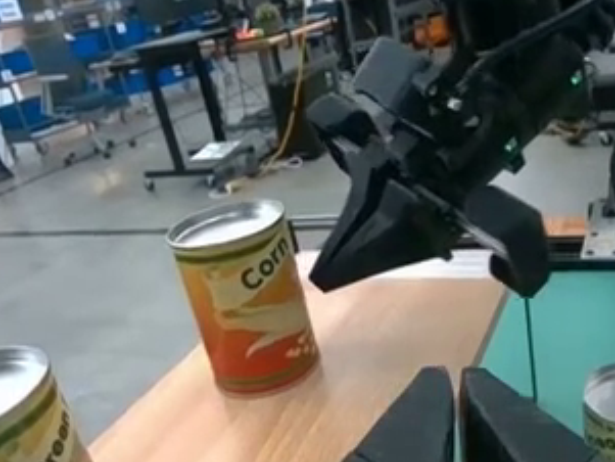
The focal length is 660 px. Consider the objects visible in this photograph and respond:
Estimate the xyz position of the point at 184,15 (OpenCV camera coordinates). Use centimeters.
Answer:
(-74.4, -133.6, 436.8)

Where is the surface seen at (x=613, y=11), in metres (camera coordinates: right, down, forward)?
(0.185, -0.133, 0.388)

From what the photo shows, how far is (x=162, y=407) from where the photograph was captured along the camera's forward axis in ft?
1.309

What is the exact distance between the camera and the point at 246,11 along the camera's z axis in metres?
5.127

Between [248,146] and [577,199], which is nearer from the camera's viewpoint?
[577,199]

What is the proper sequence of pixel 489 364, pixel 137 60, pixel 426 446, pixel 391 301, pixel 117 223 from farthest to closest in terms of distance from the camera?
pixel 137 60
pixel 117 223
pixel 489 364
pixel 391 301
pixel 426 446

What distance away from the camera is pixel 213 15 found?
14.864 ft

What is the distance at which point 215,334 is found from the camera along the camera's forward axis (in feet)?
1.259

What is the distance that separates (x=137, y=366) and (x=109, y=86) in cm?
373.8

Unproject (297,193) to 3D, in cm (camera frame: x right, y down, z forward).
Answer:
(-4.7, -21.8, 400.6)

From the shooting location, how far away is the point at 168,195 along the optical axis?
14.632 ft

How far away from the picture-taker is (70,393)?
2.422 m

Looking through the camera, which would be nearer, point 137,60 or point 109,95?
point 137,60

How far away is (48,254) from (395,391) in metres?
3.789

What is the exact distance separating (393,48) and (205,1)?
435.8cm

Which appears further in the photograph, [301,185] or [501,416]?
[301,185]

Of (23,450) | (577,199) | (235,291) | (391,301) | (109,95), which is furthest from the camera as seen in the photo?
(109,95)

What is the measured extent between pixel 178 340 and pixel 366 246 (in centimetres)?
233.2

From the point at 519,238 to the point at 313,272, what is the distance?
0.402 feet

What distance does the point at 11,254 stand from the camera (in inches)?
156.92

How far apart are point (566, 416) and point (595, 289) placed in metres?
0.221

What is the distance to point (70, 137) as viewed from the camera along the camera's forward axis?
577.9 centimetres

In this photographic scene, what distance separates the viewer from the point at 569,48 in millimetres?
379
